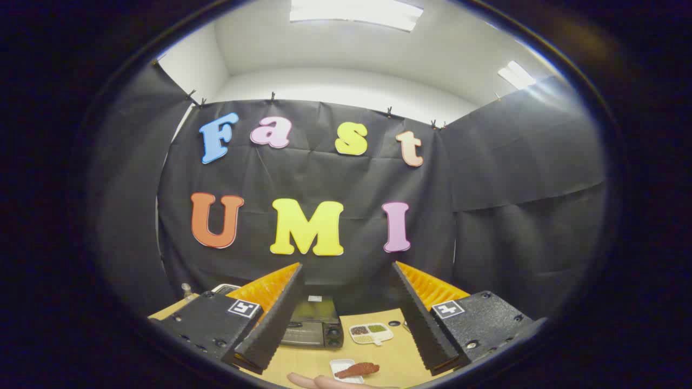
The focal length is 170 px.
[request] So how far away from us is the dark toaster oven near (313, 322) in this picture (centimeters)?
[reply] 35.2 centimeters or so.
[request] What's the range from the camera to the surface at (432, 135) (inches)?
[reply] That's 43.0 inches.
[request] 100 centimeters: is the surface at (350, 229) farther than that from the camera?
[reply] No.
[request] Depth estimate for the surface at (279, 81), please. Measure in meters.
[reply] Close to 1.314 meters.
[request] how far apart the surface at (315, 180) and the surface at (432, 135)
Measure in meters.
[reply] Around 0.902 meters.
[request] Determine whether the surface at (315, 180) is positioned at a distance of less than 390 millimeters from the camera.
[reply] No.
